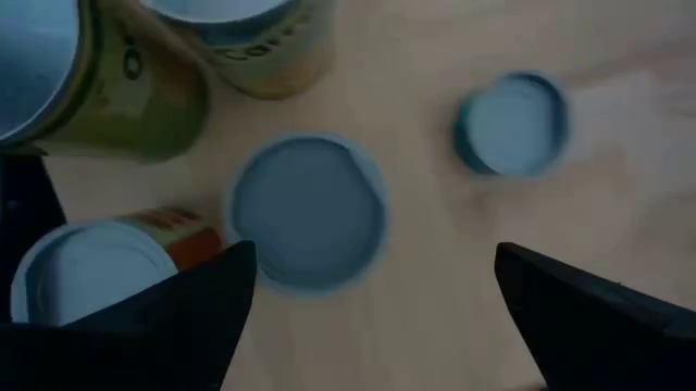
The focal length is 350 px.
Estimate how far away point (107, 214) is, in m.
0.188
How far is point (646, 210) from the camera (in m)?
0.254
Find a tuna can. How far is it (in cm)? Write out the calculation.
Location: (511, 123)
Opposite edges: (510, 73), (510, 175)
Apparent size = 175 − 73 = 102 px
True size ≈ 6.1 cm
Distance = focal length × true size ÷ apparent size = 350 × 6.1 ÷ 102 = 20.9 cm
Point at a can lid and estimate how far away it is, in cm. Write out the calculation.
Location: (310, 212)
Opposite edges: (251, 157), (369, 262)
Apparent size = √((369 − 251)² + (262 − 157)²) = 158 px
True size ≈ 6.4 cm
Distance = focal length × true size ÷ apparent size = 350 × 6.4 ÷ 158 = 14.2 cm
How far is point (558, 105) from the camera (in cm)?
21.3
